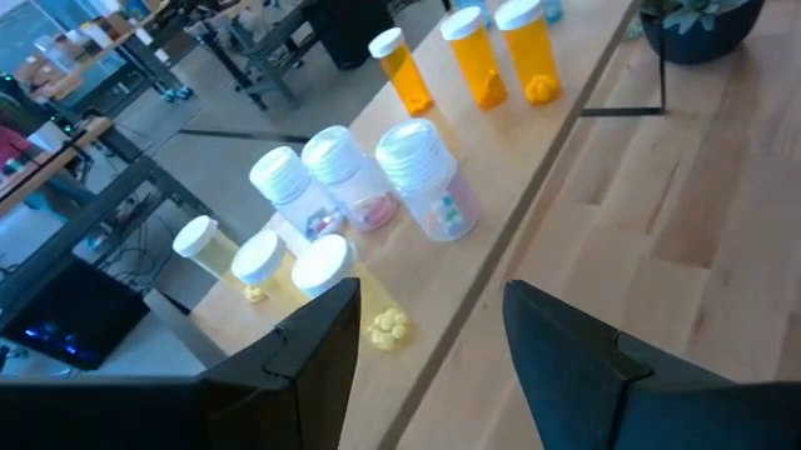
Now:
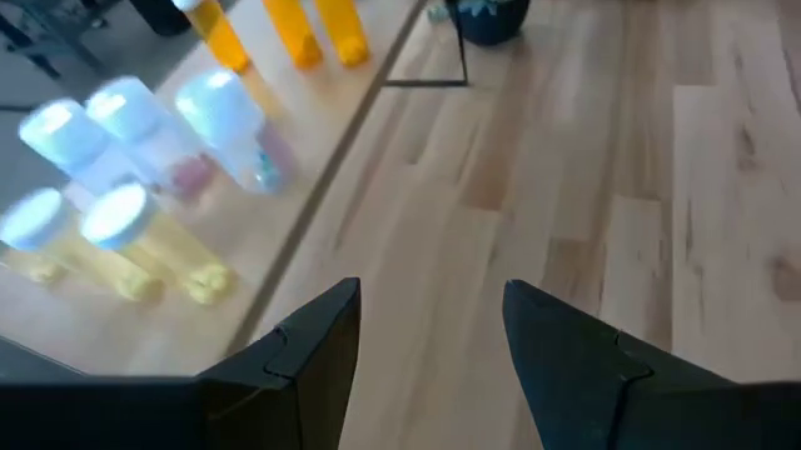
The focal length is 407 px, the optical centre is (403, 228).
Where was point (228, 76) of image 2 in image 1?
[422, 126]
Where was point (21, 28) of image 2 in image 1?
[246, 72]
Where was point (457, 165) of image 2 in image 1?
[650, 208]
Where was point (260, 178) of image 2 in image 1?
[444, 224]
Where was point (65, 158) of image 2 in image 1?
[279, 196]
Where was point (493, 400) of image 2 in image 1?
out of view
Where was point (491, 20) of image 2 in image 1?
[703, 36]
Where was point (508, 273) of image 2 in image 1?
[722, 350]
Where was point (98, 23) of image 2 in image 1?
[297, 63]
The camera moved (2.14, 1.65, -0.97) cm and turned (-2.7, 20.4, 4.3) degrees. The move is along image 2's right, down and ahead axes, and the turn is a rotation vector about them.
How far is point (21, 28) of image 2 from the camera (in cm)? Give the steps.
Match in image 1: (246, 72)
Lens distortion: small
With the camera's turn undone = (246, 72) rotated by (2.7, -20.4, -4.3) degrees = (19, 28)
Parallax in x = 19 - 21 = -2 px, too small to triangulate
Depth: about 294.6 cm
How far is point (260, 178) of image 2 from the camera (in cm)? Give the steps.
Match in image 1: (444, 224)
Lens distortion: small
With the camera's turn undone = (444, 224) rotated by (2.7, -20.4, -4.3) degrees = (295, 207)
Parallax in x = 295 - 260 = 35 px
Pixels from centre = 295 - 403 = -108 px
Depth = (focal length * move right - pixels from centre * move ahead) / parallax = (407 * 2.14 - (-108) * (-0.97)) / 35 = (870.98 - 104.76) / 35 = 766.22 / 35 = 21.9 cm
